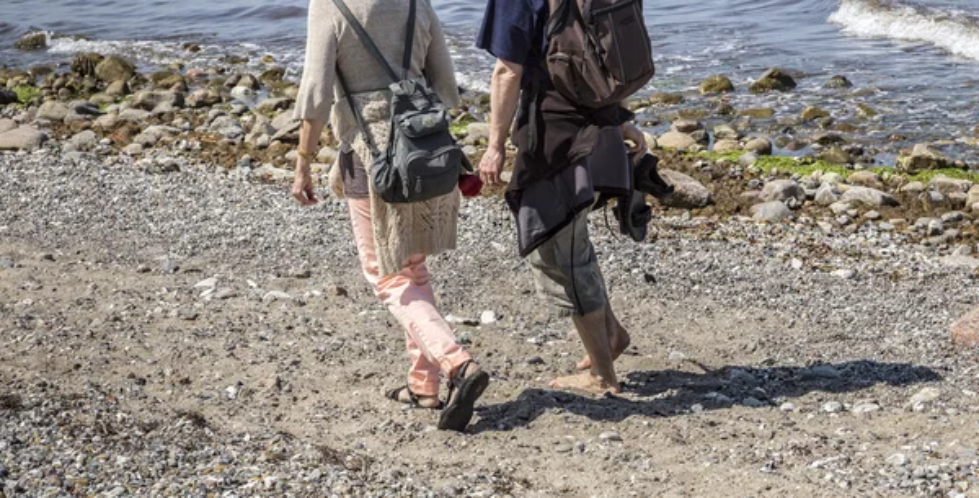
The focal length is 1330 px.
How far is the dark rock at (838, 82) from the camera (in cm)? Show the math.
Opposite edges: (823, 84), (852, 84)
Physical span ≈ 34.8 cm
Apparent span = 852 − 823 = 29 px
Distance from the camera = focal length × physical span / apparent span = 1330 × 34.8 / 29 = 1596.0 cm
